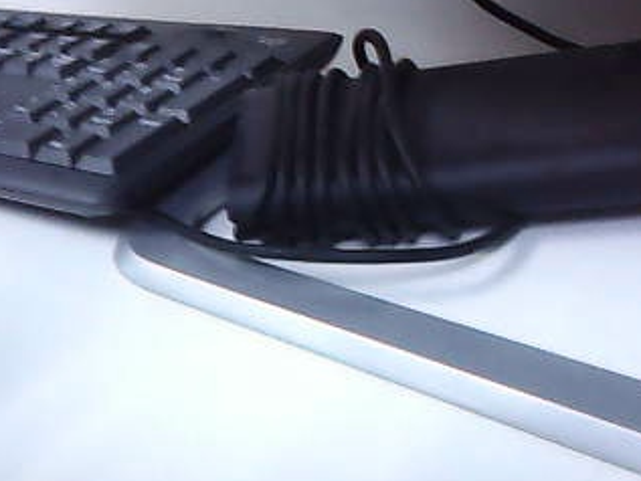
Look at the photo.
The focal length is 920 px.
Prompt: What's the z-distance of the point at (172, 251) from the camera? Give it in inches.
Response: It's roughly 11.2 in from the lens.

Prompt: How far is the point at (381, 471) to the point at (187, 162)? Give it in inches.
Response: approx 5.5 in

Prompt: Camera-wise, the point at (381, 471) or the point at (102, 312), which is closer?
Response: The point at (381, 471) is the nearer one.

Prompt: So how far away from us is the point at (114, 31) in this picture? Give it in inches.
Response: 15.8 in.

Prompt: What's the depth to the point at (187, 162)? Give it in inches.
Response: About 12.1 in.

Prompt: I'd like the distance from the camera to the point at (407, 306). Give it in inches.
Response: Maybe 10.2 in.

